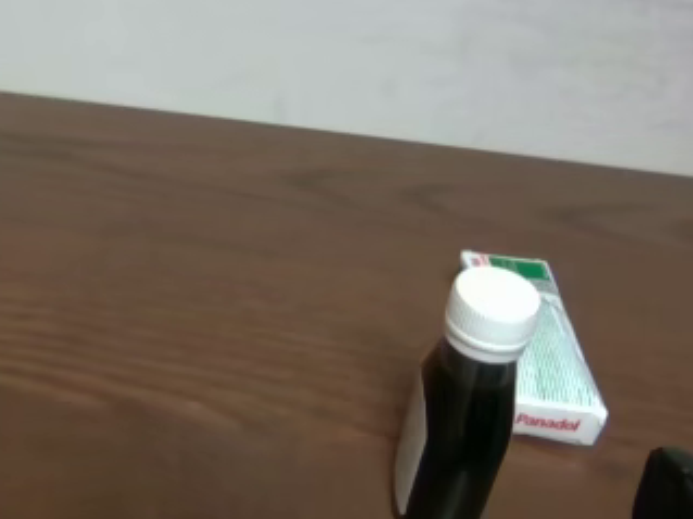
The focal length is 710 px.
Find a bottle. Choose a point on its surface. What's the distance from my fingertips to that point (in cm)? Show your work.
Where the fingertips would meet: at (279, 488), depth ~ 9.5 cm
Bottle: at (457, 433), depth ~ 24.9 cm
Forward = object depth - fingertip depth = 24.9 - 9.5 = 15.4 cm
Right of the fingertips ~ 6.1 cm
Down from the fingertips ~ 3.5 cm
Total distance = sqrt(forward**2 + right**2 + down**2) = sqrt(15.4**2 + 6.1**2 + 3.5**2) = 16.9 cm
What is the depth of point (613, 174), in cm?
60.1
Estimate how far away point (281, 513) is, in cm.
28.7
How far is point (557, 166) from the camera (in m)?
0.60
